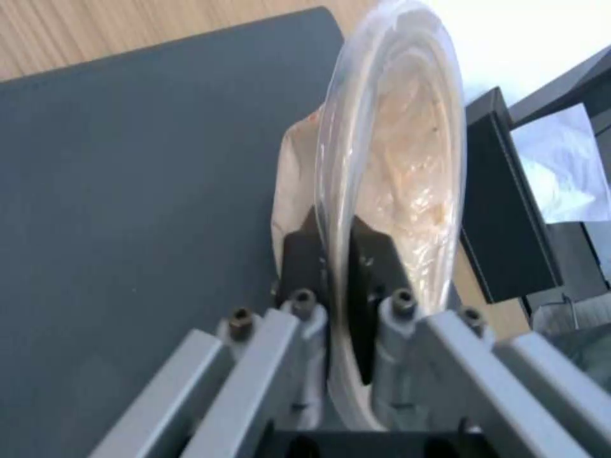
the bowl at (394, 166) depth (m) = 0.185
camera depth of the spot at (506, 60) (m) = 0.466
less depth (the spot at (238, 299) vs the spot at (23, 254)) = spot at (23, 254)
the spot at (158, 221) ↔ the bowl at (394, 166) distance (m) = 0.132
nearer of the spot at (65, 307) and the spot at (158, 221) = spot at (65, 307)
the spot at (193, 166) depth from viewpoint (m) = 0.171
